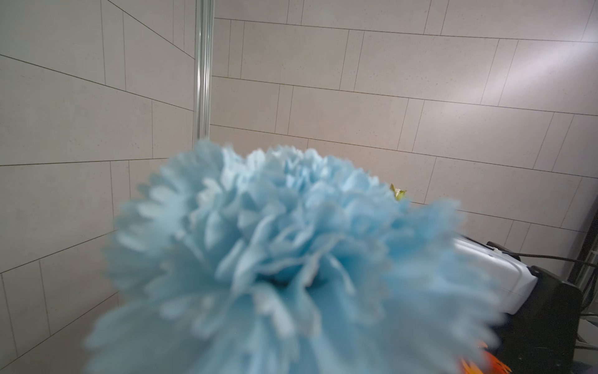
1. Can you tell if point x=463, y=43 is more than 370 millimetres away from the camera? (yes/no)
Yes.
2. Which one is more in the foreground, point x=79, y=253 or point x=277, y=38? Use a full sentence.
In the comparison between point x=79, y=253 and point x=277, y=38, the closer to the camera is point x=79, y=253.
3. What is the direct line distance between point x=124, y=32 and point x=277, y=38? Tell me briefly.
Straight-line distance, point x=124, y=32 to point x=277, y=38: 357 millimetres.
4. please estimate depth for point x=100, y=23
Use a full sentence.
From where the picture was taken, point x=100, y=23 is about 323 millimetres away.
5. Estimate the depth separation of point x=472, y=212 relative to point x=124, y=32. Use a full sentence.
With point x=124, y=32 set to zero depth, point x=472, y=212 sits at 222 millimetres.
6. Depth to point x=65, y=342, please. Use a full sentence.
From where the picture was taken, point x=65, y=342 is about 342 millimetres away.
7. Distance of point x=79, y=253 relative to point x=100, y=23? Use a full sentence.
Point x=100, y=23 and point x=79, y=253 are 344 millimetres apart.
